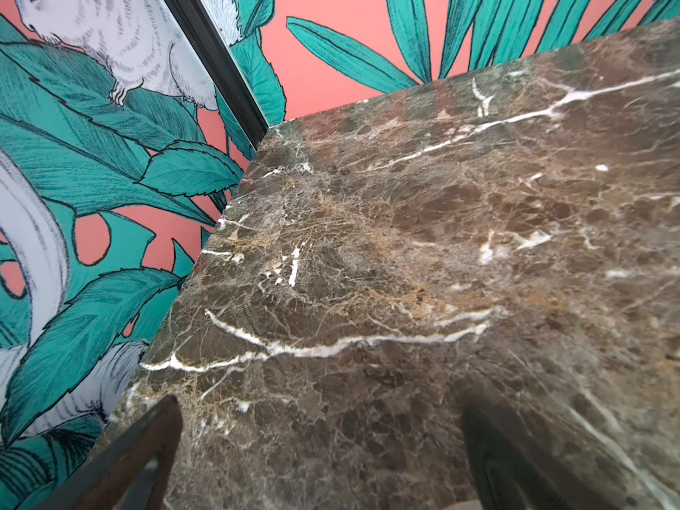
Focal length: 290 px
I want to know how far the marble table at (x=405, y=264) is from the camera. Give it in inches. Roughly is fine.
9 inches
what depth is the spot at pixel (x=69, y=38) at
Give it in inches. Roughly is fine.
10 inches
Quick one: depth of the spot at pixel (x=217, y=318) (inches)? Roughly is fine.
10 inches
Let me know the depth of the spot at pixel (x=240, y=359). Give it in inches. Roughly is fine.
9 inches
